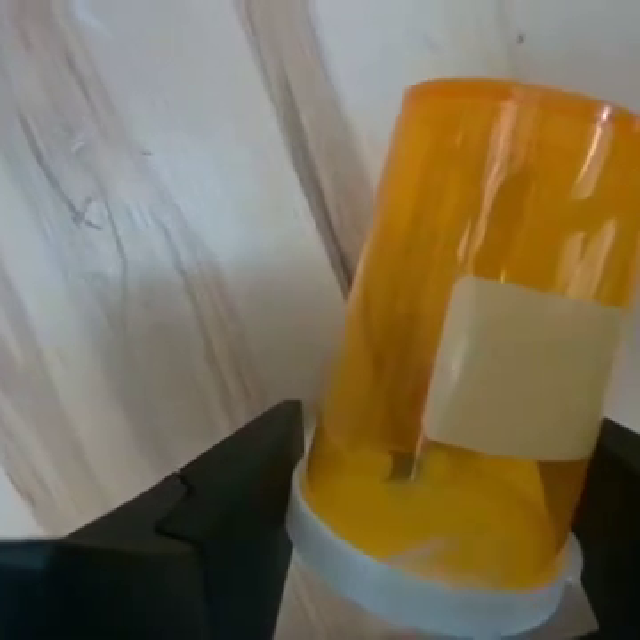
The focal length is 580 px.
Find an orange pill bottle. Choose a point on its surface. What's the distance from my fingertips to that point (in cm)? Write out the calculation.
Where the fingertips would meet: at (430, 426), depth ≈ 11.0 cm
Orange pill bottle: at (438, 482), depth ≈ 7.7 cm
Ahead = object depth - fingertip depth = 7.7 - 11.0 = -3.3 cm
Right of the fingertips ≈ -0.2 cm
Down from the fingertips ≈ 0.2 cm
Distance = √(ahead² + right² + down²) = √((-3.3)² + (-0.2)² + 0.2²) = 3.3 cm
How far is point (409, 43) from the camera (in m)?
0.103
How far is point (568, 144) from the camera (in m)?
0.070
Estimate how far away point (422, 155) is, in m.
0.077
